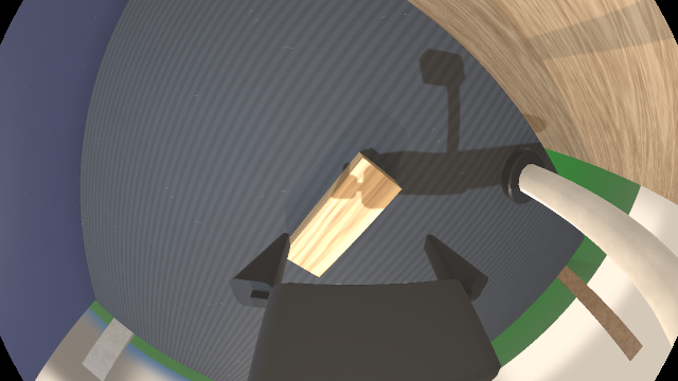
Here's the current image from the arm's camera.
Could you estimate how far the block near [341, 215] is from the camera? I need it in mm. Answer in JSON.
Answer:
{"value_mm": 262}
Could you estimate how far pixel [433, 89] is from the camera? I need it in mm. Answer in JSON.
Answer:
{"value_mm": 247}
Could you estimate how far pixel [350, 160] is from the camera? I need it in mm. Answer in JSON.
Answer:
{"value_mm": 276}
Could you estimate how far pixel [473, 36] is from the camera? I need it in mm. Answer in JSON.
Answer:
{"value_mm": 444}
